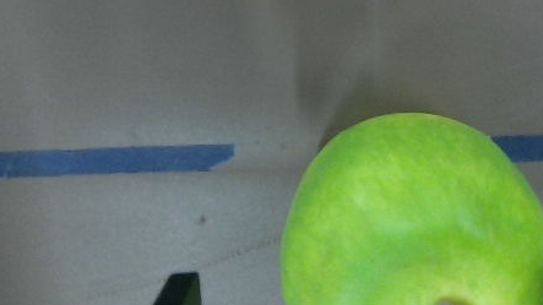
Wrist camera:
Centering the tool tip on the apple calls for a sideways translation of 1.1 cm to the right.
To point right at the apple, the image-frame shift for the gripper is up.
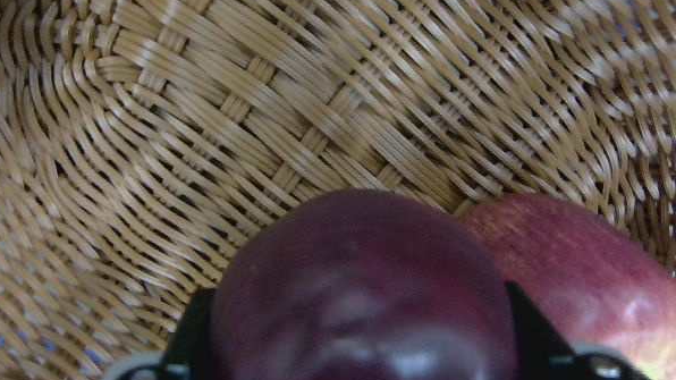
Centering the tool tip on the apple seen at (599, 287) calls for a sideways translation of 6.9 cm to the right.
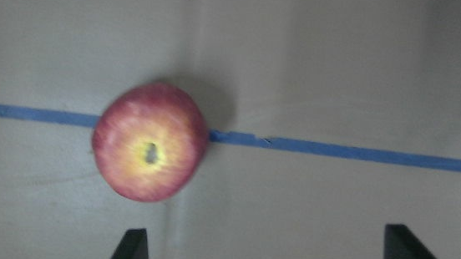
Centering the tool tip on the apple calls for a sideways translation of 6.4 cm to the left.
